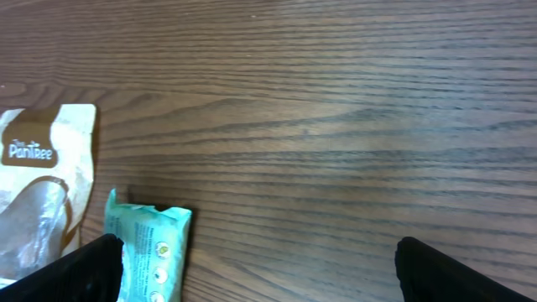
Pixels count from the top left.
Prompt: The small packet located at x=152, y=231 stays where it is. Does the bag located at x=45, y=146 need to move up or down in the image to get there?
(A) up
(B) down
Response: B

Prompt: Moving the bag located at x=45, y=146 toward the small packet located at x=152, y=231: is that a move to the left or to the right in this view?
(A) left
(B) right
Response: B

